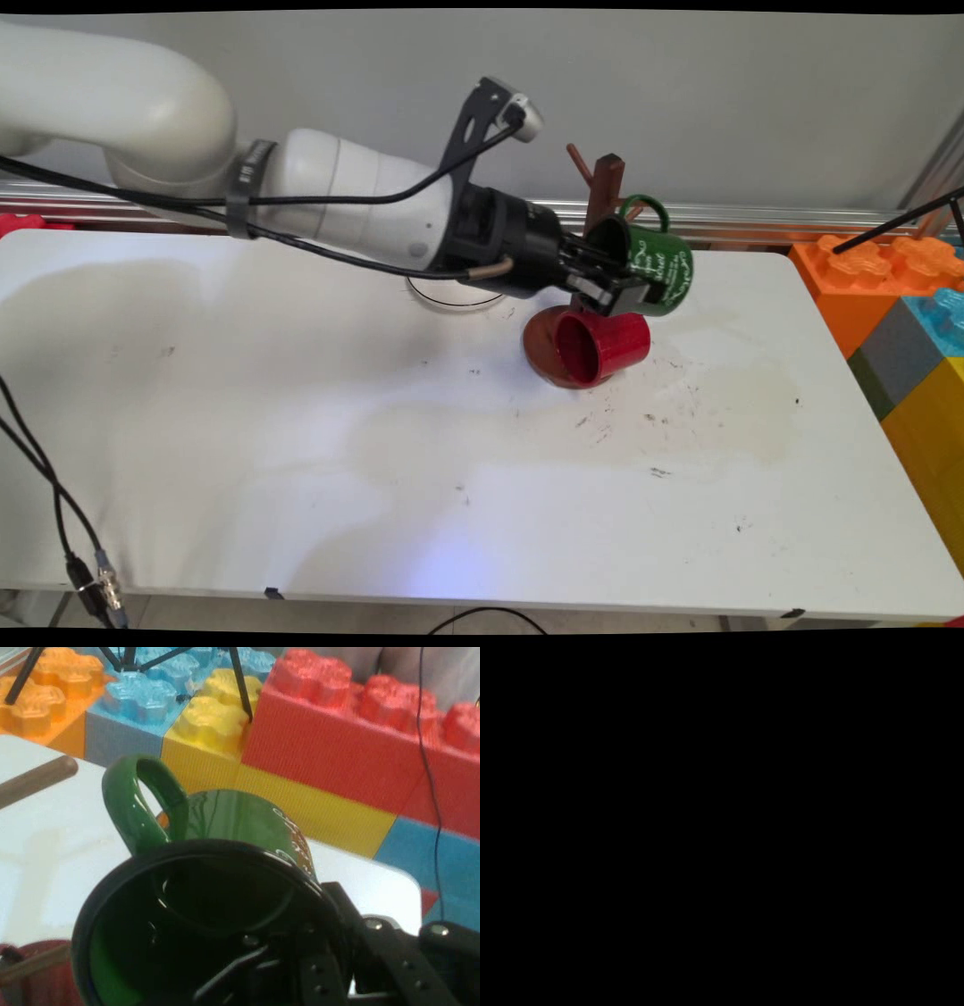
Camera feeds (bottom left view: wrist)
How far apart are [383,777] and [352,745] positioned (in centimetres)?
8.2

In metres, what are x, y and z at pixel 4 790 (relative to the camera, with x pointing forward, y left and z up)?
(0.202, 0.092, 0.014)

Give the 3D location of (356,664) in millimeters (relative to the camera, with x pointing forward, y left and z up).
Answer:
(1033, -231, 322)

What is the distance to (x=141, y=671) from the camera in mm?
1037

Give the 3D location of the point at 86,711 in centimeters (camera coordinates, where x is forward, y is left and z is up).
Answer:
(94.1, 28.2, 21.1)

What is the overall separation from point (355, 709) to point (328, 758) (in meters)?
0.094

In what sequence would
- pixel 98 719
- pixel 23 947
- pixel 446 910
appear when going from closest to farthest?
pixel 23 947 < pixel 98 719 < pixel 446 910

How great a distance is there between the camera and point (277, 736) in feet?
2.931

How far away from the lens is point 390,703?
852mm

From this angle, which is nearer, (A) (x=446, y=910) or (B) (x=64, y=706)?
(B) (x=64, y=706)

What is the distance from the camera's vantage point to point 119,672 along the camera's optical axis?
1.007m

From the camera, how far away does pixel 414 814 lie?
36.73 inches

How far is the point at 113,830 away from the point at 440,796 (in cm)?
57.8

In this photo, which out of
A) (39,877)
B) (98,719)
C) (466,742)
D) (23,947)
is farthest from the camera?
(98,719)

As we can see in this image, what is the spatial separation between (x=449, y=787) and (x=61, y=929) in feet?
2.221

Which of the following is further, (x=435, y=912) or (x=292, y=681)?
(x=435, y=912)

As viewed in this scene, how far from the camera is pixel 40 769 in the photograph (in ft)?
0.673

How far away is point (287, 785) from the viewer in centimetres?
95.3

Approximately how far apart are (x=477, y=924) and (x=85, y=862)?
0.838 meters

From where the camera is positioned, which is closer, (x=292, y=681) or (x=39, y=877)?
(x=39, y=877)

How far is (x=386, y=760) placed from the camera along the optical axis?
877mm

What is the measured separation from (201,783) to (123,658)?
11.42 inches

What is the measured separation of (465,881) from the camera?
1001 mm
